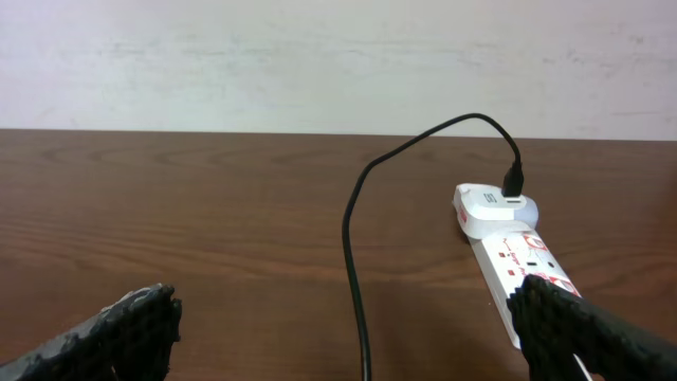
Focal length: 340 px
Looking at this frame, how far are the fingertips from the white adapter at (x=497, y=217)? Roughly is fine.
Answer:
11in from the fingertips.
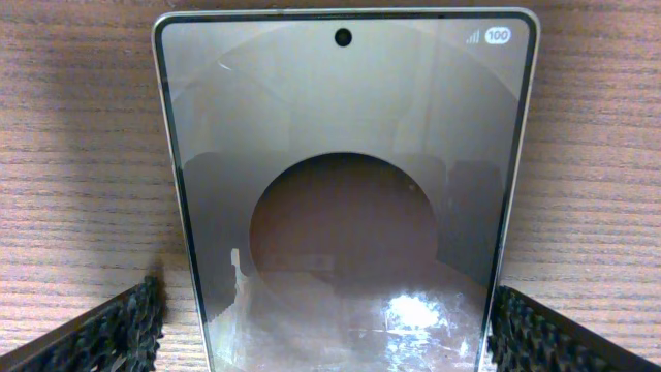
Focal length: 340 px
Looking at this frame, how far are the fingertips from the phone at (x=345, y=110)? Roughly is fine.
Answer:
2in from the fingertips.
